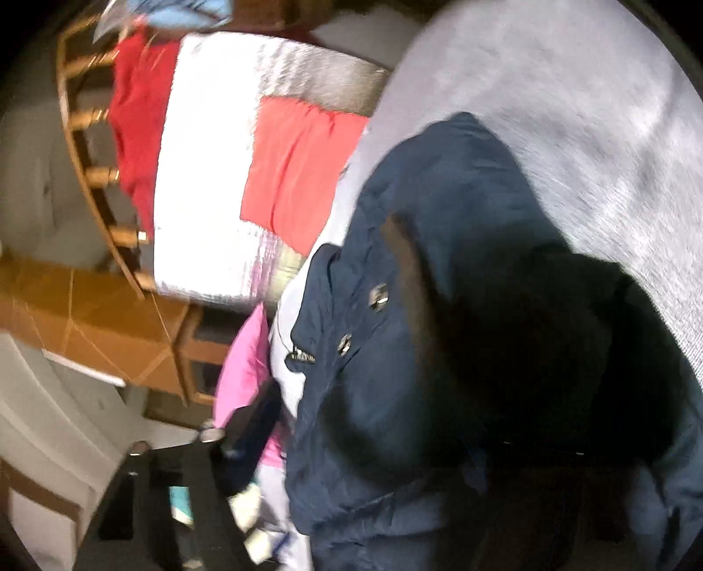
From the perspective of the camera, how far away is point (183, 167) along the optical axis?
0.634 m

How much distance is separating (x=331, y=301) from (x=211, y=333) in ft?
2.880

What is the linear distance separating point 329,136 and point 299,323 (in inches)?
17.75

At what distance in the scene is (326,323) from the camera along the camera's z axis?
11.44 inches

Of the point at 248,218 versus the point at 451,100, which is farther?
the point at 248,218

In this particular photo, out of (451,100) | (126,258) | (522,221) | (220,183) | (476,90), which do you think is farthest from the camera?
(126,258)

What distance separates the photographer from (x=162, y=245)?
78.3cm

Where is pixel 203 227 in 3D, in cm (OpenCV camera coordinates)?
(-52.6, -28.0, 79.2)

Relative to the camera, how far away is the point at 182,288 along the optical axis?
0.920 meters

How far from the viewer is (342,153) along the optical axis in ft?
1.713

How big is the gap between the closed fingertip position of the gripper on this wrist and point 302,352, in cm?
20.3

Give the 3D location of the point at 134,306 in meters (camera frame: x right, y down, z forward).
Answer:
(-0.970, -0.009, 0.889)

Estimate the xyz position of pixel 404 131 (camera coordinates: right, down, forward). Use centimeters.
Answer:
(5.7, -21.2, 26.9)

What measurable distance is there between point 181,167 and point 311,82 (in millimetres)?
471

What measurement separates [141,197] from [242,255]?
45.9cm

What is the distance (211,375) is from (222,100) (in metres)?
1.028

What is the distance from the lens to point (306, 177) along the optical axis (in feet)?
1.922

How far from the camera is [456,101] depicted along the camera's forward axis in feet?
0.560

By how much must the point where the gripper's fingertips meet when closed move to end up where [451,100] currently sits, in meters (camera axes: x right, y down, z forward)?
(0.084, -0.222, 0.048)

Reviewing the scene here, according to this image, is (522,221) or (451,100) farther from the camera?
(451,100)

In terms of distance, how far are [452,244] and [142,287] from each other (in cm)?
131.2

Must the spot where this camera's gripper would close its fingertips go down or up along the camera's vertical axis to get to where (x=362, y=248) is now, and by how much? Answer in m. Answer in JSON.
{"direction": "up", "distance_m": 0.087}

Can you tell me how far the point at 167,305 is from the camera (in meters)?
0.973

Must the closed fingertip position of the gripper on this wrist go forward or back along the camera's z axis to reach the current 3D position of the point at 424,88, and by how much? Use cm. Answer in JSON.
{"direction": "forward", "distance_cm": 10.0}

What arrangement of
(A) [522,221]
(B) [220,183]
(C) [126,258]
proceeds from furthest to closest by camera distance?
1. (C) [126,258]
2. (B) [220,183]
3. (A) [522,221]

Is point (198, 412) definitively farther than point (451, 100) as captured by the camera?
Yes

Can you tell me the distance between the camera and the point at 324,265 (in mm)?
311
